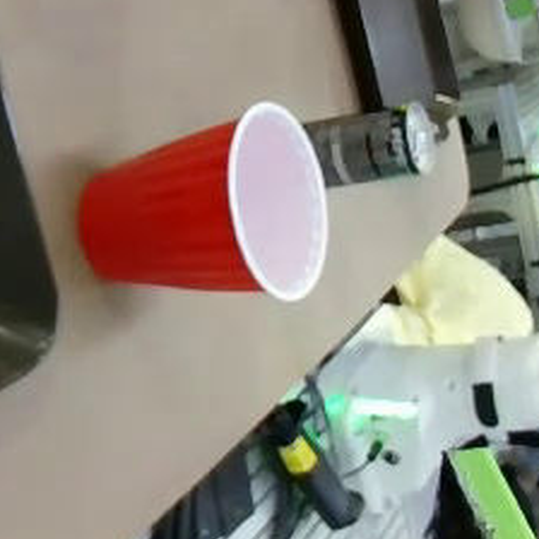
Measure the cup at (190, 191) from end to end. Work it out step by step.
True span ≈ 12.5 cm
Edges: (92, 180), (326, 207)
Span in pixels = √((326 − 92)² + (207 − 180)²) = 236 px
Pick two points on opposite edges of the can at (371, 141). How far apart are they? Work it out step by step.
True span ≈ 4.7 cm
Edges: (366, 114), (380, 180)
Span in pixels = √((380 − 366)² + (180 − 114)²) = 67 px
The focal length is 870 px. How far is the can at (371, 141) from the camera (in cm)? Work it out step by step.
Depth = focal length × true span / span in pixels = 870 × 4.7 / 67 = 61.0 cm
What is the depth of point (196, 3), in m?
0.591
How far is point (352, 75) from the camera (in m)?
0.813
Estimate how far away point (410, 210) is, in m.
0.902
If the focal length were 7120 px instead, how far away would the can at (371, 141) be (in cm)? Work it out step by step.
Depth = focal length × true span / span in pixels = 7120 × 4.7 / 67 = 499.5 cm
